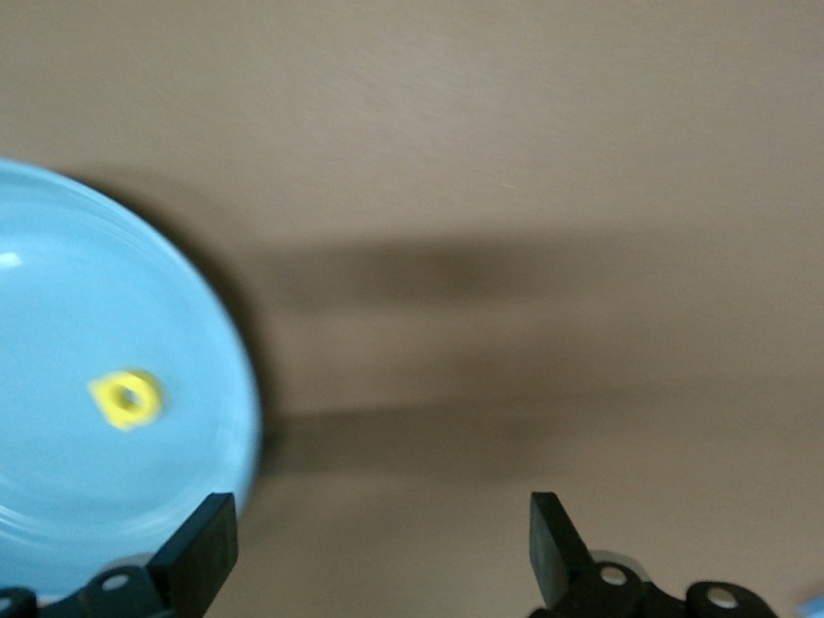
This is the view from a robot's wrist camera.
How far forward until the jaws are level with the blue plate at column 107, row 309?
It's 5.4 centimeters.
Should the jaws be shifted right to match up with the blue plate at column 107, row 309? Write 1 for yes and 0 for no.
0
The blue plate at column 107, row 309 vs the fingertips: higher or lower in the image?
In the image, the blue plate at column 107, row 309 appears higher than the fingertips.
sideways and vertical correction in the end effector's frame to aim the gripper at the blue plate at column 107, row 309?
It's 12.3 centimeters to the left and 6.0 centimeters up in the gripper's frame.
